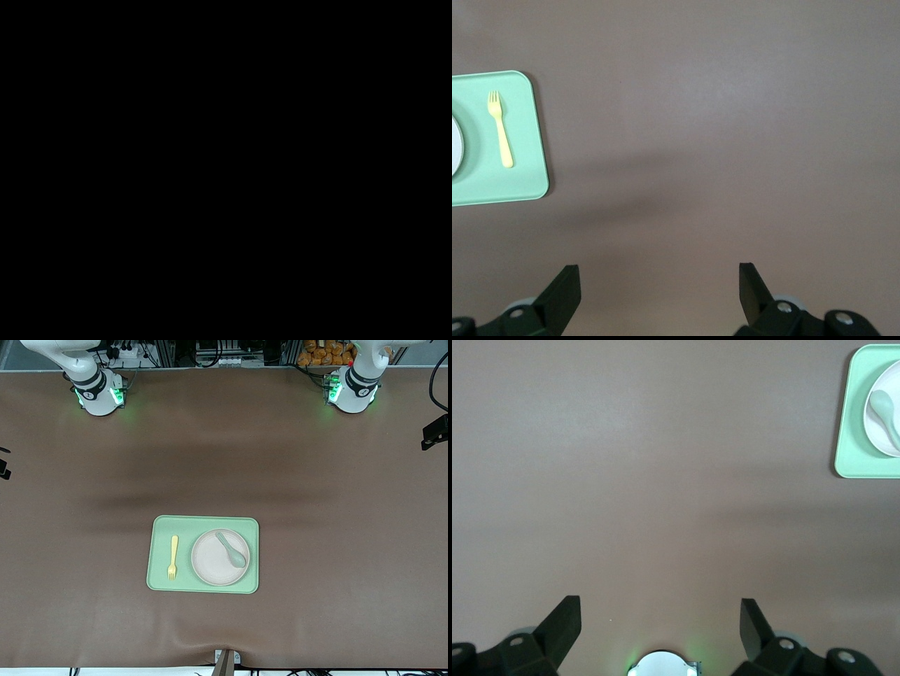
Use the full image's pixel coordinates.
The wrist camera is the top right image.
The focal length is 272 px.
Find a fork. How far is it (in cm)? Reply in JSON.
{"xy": [499, 130], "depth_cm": 55.7}
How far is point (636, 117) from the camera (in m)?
0.551
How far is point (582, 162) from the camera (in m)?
0.570
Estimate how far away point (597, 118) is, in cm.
55.2
